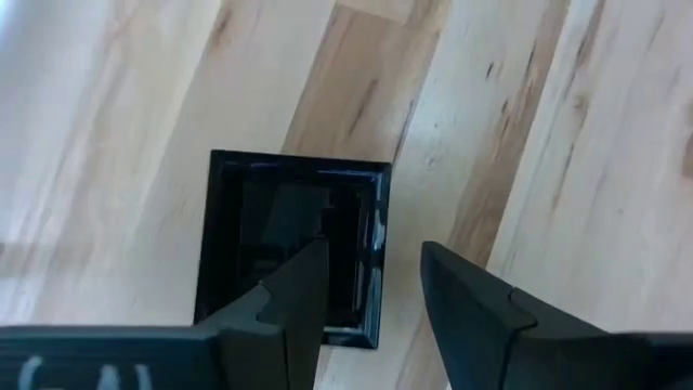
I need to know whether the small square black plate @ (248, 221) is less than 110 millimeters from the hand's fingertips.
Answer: yes
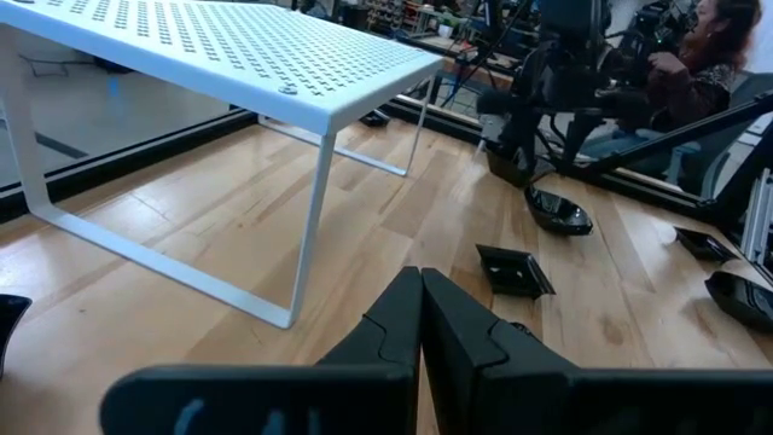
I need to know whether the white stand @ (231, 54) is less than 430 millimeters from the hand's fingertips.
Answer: yes
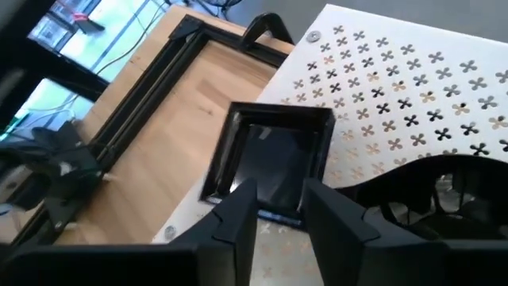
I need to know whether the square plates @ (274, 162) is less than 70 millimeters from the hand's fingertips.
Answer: yes
